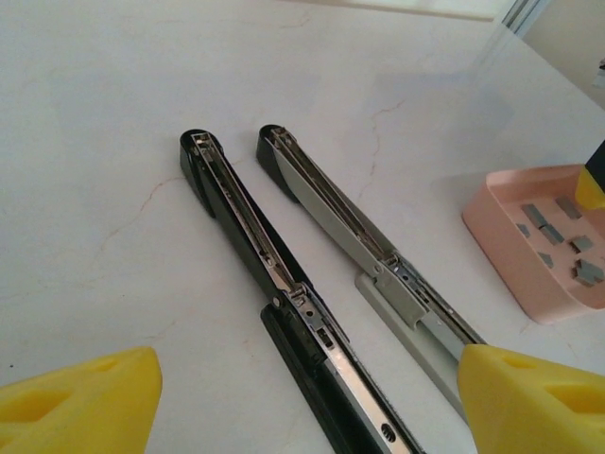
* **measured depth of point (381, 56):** 19.0 inches
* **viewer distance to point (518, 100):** 20.7 inches
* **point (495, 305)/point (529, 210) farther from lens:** point (529, 210)
